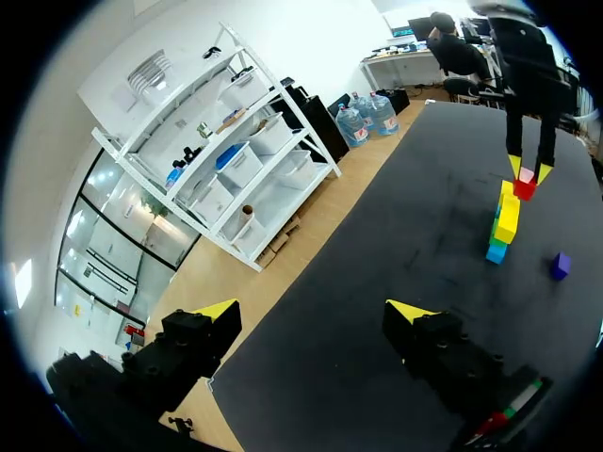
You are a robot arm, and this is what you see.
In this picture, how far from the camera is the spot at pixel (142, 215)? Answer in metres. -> about 2.080 m
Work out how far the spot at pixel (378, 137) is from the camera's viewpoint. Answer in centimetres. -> about 180.1 cm
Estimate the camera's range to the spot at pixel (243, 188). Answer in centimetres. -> about 129.1 cm
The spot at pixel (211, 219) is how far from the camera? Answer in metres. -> about 1.248 m
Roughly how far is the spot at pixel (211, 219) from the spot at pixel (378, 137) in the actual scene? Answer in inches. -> about 67.9 in
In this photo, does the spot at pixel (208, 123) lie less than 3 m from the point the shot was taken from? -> yes
